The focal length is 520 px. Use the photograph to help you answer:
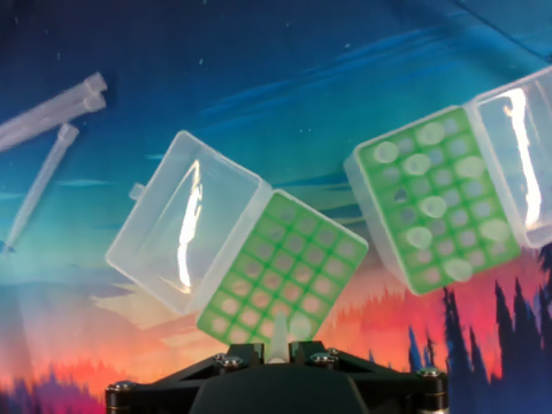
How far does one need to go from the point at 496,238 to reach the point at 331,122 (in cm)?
20.6

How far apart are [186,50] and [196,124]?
0.074 metres

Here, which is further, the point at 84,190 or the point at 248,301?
the point at 84,190

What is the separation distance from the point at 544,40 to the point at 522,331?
29.3 cm

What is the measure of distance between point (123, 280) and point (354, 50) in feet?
1.084

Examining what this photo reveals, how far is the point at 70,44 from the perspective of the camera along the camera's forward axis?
52.6 cm

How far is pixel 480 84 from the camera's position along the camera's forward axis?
0.520 metres

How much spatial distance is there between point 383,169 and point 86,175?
306 millimetres

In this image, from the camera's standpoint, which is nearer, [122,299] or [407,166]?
[407,166]

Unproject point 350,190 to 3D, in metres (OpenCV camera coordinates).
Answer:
(0.076, -0.017, 0.527)

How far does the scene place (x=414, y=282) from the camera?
39.9 centimetres

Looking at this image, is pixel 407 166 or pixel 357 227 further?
pixel 357 227

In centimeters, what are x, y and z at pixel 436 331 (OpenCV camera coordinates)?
(16.5, 12.8, 53.2)

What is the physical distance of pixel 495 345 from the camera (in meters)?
0.531

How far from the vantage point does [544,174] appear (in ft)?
1.709

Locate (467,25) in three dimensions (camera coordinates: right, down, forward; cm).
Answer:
(19.0, -17.9, 51.7)

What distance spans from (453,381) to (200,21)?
0.447 meters

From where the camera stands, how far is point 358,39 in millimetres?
521

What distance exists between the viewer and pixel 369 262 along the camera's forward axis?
20.85 inches

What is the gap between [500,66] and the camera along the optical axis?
1.699 feet

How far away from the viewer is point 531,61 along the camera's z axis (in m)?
0.517
